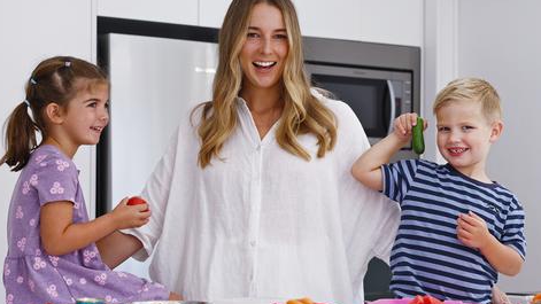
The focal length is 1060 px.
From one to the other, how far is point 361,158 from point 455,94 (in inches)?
10.1

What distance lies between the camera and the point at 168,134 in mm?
3539

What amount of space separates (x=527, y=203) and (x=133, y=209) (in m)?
2.39

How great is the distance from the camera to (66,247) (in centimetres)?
214

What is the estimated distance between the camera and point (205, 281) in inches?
91.5

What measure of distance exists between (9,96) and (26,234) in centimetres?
119

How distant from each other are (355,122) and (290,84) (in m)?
0.21

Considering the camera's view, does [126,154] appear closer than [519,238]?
No

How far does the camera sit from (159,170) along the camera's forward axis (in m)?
2.44

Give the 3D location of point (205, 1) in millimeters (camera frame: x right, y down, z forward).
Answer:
(-232, -532, 3766)

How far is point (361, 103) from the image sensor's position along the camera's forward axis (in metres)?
4.14

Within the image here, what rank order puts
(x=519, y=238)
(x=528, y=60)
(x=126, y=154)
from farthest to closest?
(x=528, y=60) > (x=126, y=154) > (x=519, y=238)

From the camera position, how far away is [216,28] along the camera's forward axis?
12.5 feet

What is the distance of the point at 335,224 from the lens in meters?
2.33

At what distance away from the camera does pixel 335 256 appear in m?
2.35

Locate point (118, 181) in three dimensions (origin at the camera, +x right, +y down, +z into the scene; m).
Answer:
(-0.49, 0.10, 3.45)

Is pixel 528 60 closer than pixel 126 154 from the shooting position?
No

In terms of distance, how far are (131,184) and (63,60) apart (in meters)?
1.14

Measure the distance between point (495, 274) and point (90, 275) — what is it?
2.73 ft

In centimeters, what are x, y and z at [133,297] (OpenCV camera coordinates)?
(-28, 30, 222)

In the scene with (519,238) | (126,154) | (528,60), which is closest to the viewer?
(519,238)

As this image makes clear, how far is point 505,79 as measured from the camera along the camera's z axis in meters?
4.23

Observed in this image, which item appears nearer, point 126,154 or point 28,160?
point 28,160
